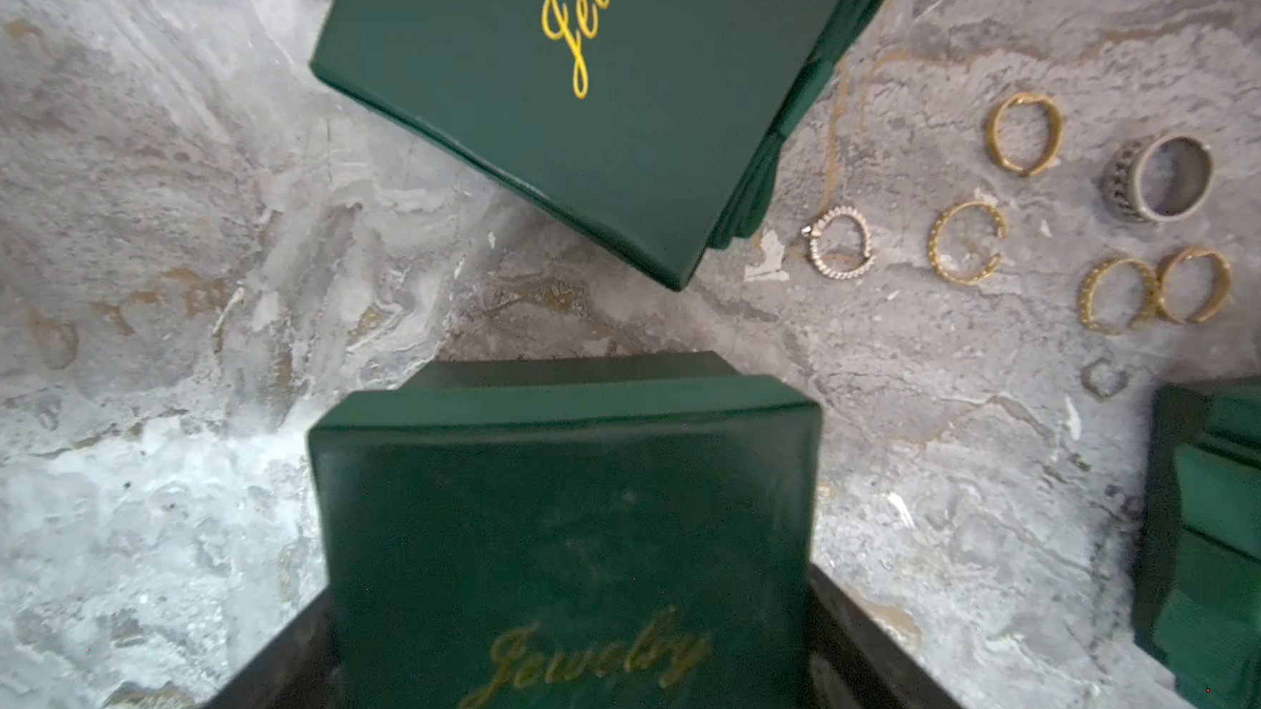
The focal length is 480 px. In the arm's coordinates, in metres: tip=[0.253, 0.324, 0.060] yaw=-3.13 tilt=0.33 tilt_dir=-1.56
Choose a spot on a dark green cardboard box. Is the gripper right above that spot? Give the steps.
Dark green cardboard box: pixel (628, 108)
Going straight down, the gripper lands at: (587, 479)
Error right in the picture ≈ 0.007 m
Error up in the picture ≈ 0.088 m
Picture right, in the arm's axes = (cos(yaw), sin(yaw)) = (cos(-3.13), sin(-3.13)) = (-1.000, -0.012)
Picture up, in the arm's axes = (-sin(yaw), cos(yaw)) = (0.012, -1.000)
Move = error right × picture right + error up × picture up = 0.007 × (-1.000, -0.012) + 0.088 × (0.012, -1.000) = (-0.006, -0.088) m
Target = tip + move = (0.253, 0.324) + (-0.006, -0.088) = (0.247, 0.236) m
Length of the move = √((-0.006)² + (-0.088)²) = 0.088 m
Lined up (within 0.02 m)? 0.088 ≥ 0.02, so no
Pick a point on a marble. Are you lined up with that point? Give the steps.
Marble: pixel (205, 251)
Going straight down, the gripper lands at: (587, 479)
Error right in the picture ≈ -0.105 m
Error up in the picture ≈ 0.061 m
Picture right, in the arm's axes = (cos(yaw), sin(yaw)) = (cos(-3.13), sin(-3.13)) = (-1.000, -0.012)
Picture up, in the arm's axes = (-sin(yaw), cos(yaw)) = (0.012, -1.000)
Move = error right × picture right + error up × picture up = -0.105 × (-1.000, -0.012) + 0.061 × (0.012, -1.000) = (0.106, -0.060) m
Target = tip + move = (0.253, 0.324) + (0.106, -0.060) = (0.359, 0.264) m
Length of the move = √(0.106² + (-0.060)²) = 0.122 m
Lined up (within 0.02 m)? 0.122 ≥ 0.02, so no
